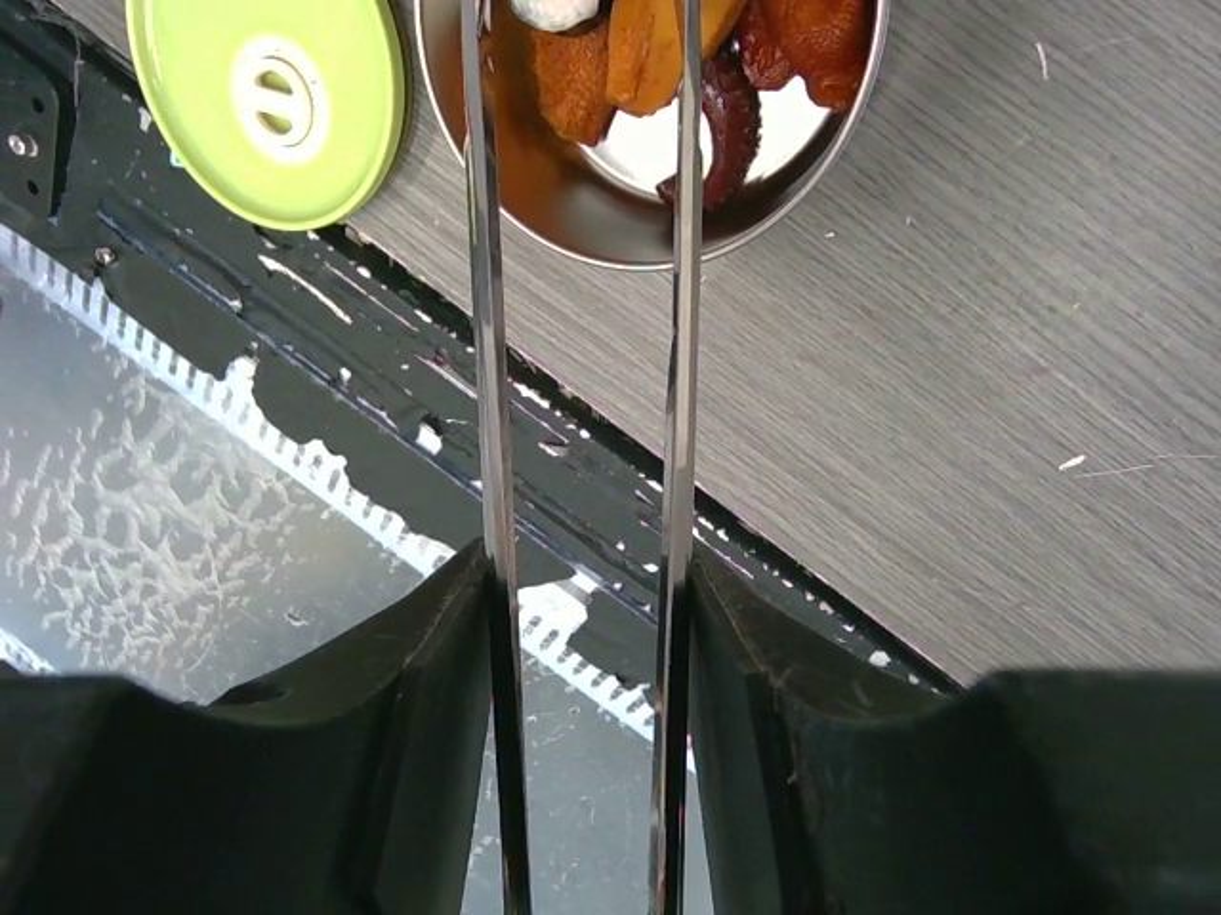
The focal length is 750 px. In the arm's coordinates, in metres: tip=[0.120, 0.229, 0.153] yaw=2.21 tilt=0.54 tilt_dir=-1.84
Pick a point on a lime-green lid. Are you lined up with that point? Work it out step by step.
Lime-green lid: pixel (277, 96)
Where the gripper would land: (730, 349)
Offset right in the image ~ -0.170 m
Offset up in the image ~ 0.083 m
Image right, in the arm's axes = (cos(yaw), sin(yaw)) = (cos(2.21), sin(2.21)) = (-0.597, 0.803)
Image up, in the arm's axes = (-sin(yaw), cos(yaw)) = (-0.803, -0.597)
Move = offset right * image right + offset up * image up = -0.170 * (-0.597, 0.803) + 0.083 * (-0.803, -0.597) = (0.035, -0.186) m
Goal = tip + move = (0.120, 0.229) + (0.035, -0.186) = (0.155, 0.043) m
Length of the move = sqrt(0.035**2 + (-0.186)**2) = 0.189 m
Lined up (within 0.02 m)? 0.189 >= 0.02, so no
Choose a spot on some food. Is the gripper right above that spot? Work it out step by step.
Food: pixel (727, 96)
Where the gripper would land: (730, 349)
Offset right in the image ~ -0.002 m
Offset up in the image ~ 0.083 m
Image right, in the arm's axes = (cos(yaw), sin(yaw)) = (cos(2.21), sin(2.21)) = (-0.597, 0.803)
Image up, in the arm's axes = (-sin(yaw), cos(yaw)) = (-0.803, -0.597)
Move = offset right * image right + offset up * image up = -0.002 * (-0.597, 0.803) + 0.083 * (-0.803, -0.597) = (-0.065, -0.051) m
Goal = tip + move = (0.120, 0.229) + (-0.065, -0.051) = (0.055, 0.178) m
Length of the move = sqrt((-0.065)**2 + (-0.051)**2) = 0.083 m
Lined up (within 0.02 m)? 0.083 >= 0.02, so no
